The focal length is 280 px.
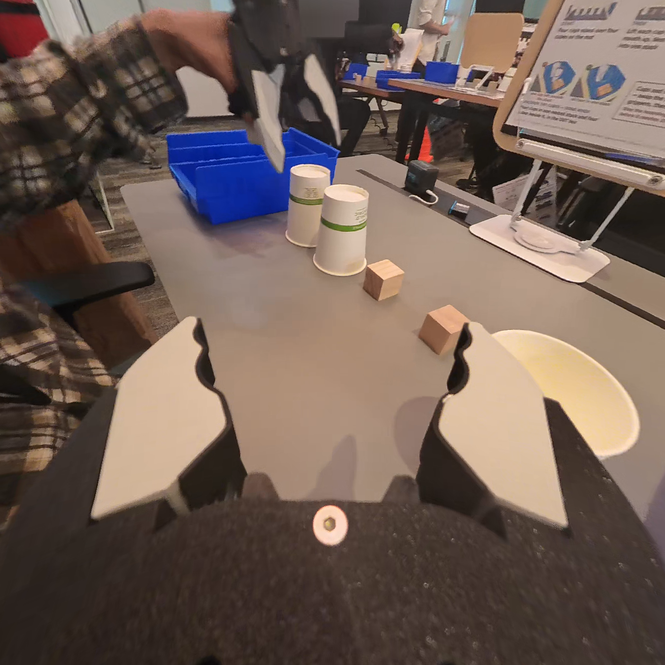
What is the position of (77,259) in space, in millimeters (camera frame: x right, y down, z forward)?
(-611, -175, 669)

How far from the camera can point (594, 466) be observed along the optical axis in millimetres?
64

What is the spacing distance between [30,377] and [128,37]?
13.58 inches

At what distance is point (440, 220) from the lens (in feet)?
2.006

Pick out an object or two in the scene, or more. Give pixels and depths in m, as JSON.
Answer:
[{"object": "blue bin", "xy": [233, 180], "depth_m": 0.485}, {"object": "upright cup", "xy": [568, 392], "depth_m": 0.170}, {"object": "grey table", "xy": [287, 360], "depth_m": 0.321}, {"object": "upside-down cups", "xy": [309, 205], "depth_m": 0.449}, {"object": "white stand", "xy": [539, 245], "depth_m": 0.539}, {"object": "cubes", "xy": [383, 278], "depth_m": 0.380}]

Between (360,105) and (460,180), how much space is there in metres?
1.330

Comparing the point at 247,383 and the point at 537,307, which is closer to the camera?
the point at 247,383

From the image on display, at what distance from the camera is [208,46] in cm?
29.1

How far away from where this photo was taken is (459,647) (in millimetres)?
37

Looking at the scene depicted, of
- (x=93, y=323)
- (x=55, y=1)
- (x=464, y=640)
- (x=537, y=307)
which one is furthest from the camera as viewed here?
(x=55, y=1)

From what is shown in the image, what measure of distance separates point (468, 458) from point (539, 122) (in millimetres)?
620

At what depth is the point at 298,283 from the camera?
16.62 inches

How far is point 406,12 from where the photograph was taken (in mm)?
3656

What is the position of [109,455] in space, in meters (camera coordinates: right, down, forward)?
(-0.051, 0.028, 0.064)

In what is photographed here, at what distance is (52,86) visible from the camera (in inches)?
10.89

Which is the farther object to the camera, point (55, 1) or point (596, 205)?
point (55, 1)

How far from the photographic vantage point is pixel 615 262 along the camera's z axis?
1.757 feet

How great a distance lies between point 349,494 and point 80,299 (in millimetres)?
495
